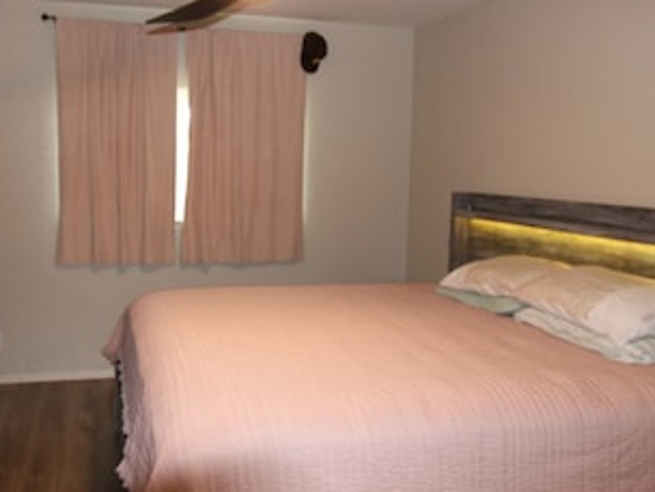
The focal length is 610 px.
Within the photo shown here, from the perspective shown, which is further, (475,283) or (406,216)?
(406,216)

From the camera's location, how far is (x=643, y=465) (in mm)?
1949

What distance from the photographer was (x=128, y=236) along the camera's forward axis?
3865mm

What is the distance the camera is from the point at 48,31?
3.60 metres

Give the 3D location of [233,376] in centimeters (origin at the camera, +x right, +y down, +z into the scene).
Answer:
(-30, 40, 187)

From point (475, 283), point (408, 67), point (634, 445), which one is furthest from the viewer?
point (408, 67)

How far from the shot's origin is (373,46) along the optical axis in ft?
14.5

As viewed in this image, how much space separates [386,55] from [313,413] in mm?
3395

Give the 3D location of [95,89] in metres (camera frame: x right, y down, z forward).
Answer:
(-1.48, -1.00, 3.66)

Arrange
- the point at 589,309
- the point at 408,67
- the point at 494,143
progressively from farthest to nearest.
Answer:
1. the point at 408,67
2. the point at 494,143
3. the point at 589,309

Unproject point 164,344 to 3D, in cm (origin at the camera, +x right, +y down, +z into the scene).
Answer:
(-61, 36, 219)

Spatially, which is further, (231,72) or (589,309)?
(231,72)

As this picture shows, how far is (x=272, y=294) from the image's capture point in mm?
3165

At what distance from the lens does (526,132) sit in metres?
3.46

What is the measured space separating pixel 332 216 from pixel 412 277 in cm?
74

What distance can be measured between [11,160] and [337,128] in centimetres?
224

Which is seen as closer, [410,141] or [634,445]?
[634,445]

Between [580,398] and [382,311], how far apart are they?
1.09 metres

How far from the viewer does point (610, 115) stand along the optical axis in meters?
2.96

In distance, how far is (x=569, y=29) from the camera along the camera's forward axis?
314cm

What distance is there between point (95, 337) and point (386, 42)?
116 inches

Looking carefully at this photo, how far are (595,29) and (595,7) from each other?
10 cm

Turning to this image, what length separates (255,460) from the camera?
152 cm
